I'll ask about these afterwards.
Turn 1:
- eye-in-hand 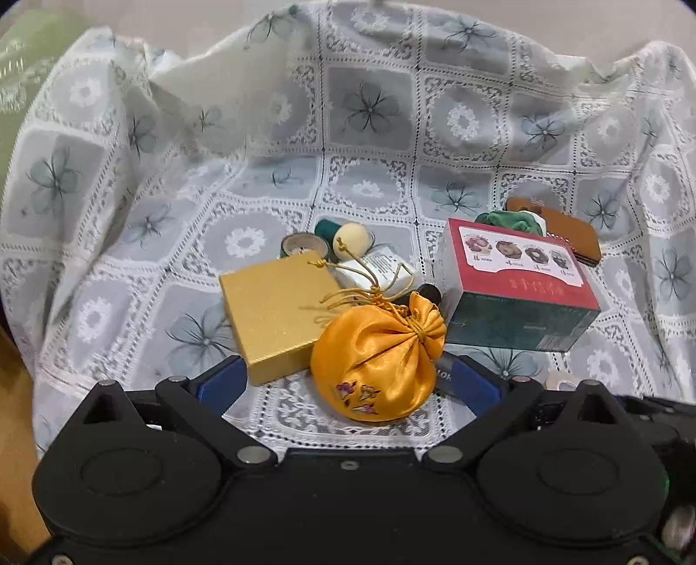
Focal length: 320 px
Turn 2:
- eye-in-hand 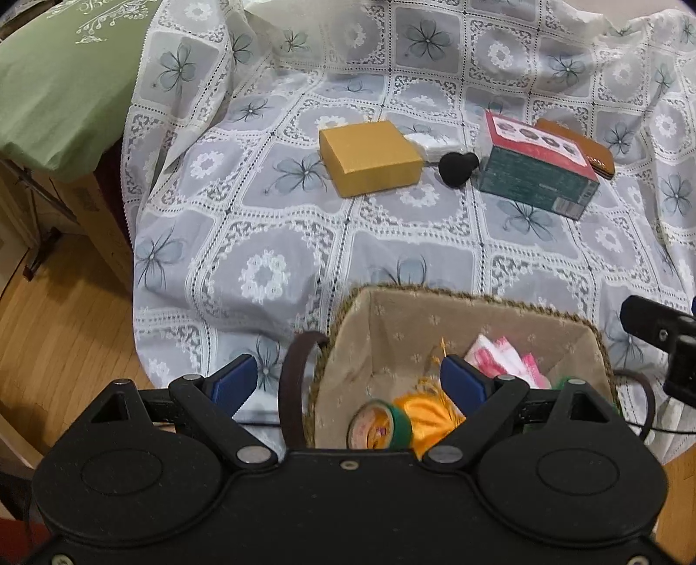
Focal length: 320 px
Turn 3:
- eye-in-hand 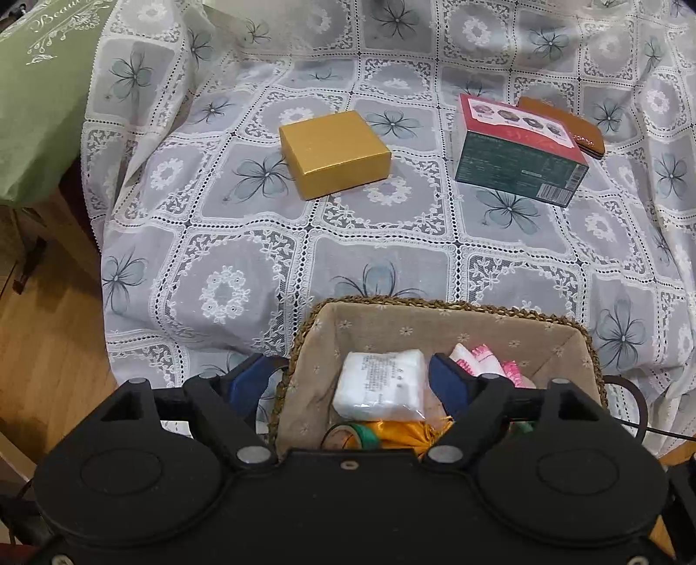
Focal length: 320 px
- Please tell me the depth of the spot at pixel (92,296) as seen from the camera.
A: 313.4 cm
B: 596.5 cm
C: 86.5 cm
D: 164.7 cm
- C
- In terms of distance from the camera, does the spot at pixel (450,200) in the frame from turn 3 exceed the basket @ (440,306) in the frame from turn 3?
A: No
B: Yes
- B
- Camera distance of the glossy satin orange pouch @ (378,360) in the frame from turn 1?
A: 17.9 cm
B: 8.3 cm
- A
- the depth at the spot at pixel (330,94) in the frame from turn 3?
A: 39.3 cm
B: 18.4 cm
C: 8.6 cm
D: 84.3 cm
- A
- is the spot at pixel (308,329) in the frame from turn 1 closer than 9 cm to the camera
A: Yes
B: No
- B
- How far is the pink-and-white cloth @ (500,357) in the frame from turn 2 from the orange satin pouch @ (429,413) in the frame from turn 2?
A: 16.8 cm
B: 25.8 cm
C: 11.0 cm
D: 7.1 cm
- D
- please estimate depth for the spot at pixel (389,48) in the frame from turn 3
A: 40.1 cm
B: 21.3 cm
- A
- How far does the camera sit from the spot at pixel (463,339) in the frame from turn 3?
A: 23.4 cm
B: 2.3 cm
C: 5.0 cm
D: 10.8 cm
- A
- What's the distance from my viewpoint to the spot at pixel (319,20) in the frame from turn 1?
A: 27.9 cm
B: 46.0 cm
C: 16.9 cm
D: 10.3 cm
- A
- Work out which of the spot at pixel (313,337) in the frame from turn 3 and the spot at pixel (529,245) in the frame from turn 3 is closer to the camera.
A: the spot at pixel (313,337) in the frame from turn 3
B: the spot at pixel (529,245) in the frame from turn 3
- A
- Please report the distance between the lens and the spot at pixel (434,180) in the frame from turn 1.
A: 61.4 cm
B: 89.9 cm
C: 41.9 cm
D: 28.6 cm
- C
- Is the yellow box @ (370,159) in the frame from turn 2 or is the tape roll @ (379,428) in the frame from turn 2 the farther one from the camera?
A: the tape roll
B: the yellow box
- B
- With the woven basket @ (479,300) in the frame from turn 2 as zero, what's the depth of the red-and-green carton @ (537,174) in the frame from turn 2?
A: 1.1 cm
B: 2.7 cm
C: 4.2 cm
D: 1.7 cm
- C
